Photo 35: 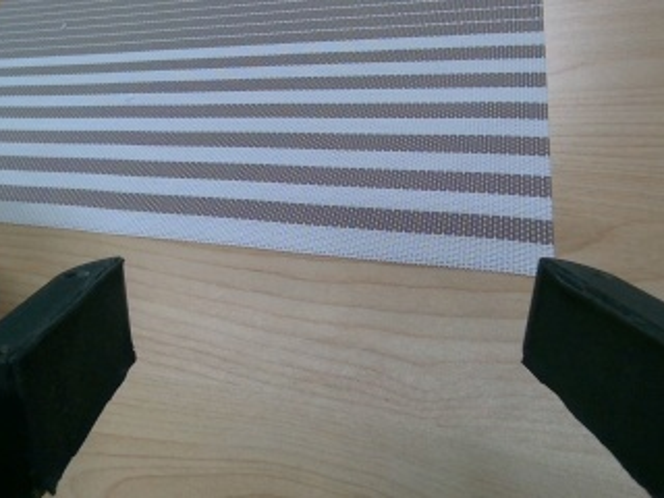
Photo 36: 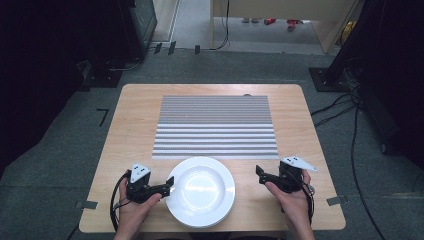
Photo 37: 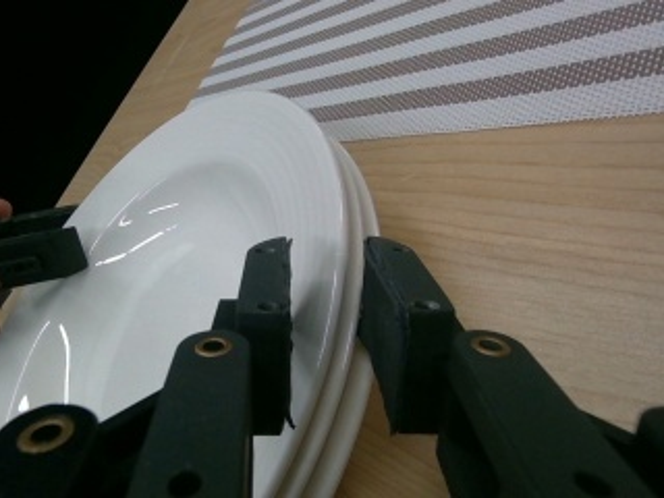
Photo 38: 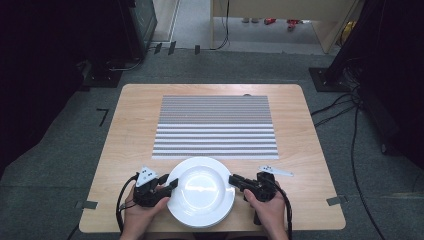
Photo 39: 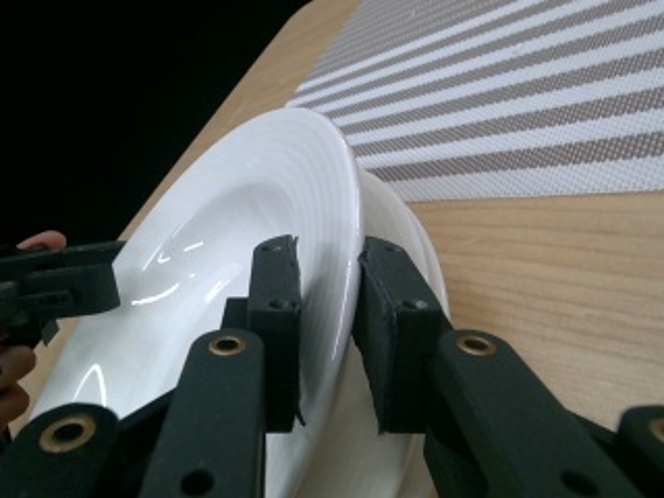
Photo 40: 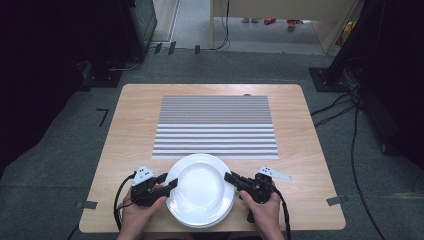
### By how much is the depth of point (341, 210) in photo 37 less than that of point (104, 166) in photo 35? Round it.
13 centimetres

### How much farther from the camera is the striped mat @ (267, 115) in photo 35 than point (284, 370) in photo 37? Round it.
16 centimetres

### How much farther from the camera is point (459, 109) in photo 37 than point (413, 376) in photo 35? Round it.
3 centimetres

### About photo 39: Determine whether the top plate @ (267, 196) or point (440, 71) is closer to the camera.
the top plate @ (267, 196)

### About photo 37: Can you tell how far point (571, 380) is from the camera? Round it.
12 centimetres

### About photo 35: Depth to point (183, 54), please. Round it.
29 centimetres

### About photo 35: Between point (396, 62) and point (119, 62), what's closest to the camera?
point (396, 62)

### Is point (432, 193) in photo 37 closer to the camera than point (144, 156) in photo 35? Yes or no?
yes

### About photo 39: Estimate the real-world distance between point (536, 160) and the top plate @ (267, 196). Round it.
11 centimetres

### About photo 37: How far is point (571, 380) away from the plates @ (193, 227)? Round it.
16 centimetres

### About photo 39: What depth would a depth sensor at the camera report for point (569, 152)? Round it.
18 centimetres

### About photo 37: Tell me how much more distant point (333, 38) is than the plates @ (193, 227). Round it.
7 centimetres

